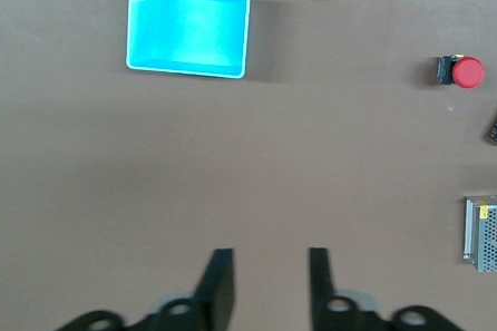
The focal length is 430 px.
open gripper how much for the red button?
about 3.9 cm
I want to know how far the red button is from the camera.
about 52.4 cm
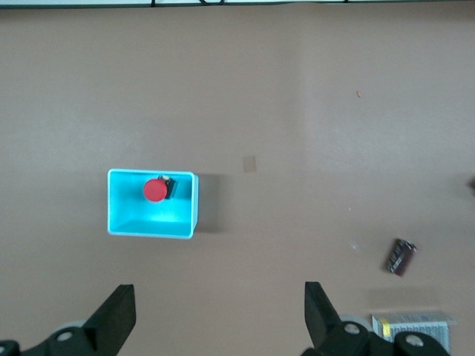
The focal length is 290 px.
I want to know how far the red button is from the camera.
about 45.7 cm
